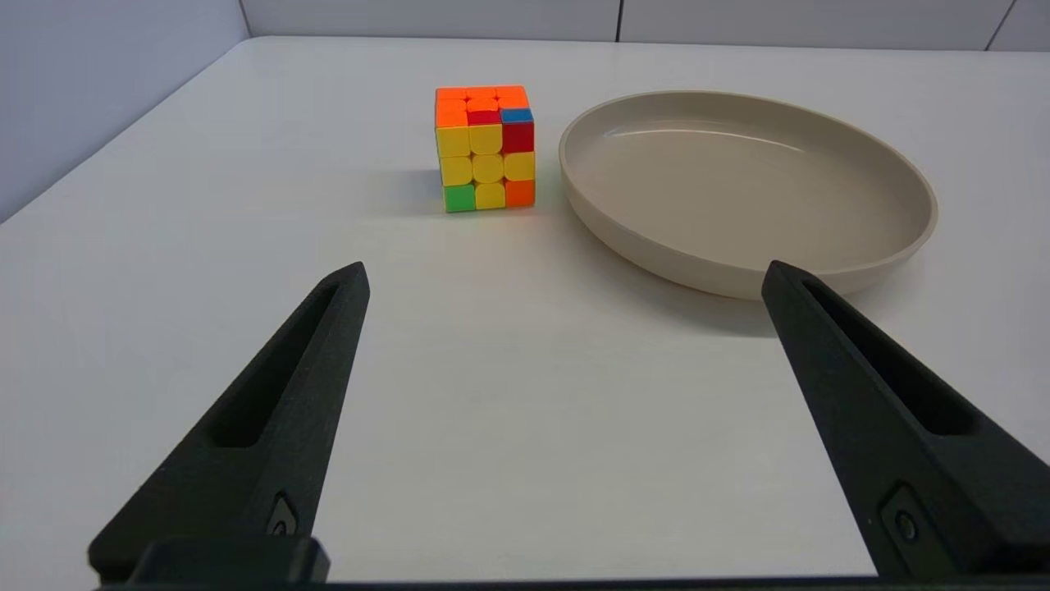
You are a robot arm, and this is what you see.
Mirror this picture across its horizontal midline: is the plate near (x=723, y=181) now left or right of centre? Right
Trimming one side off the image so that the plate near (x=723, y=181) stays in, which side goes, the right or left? Left
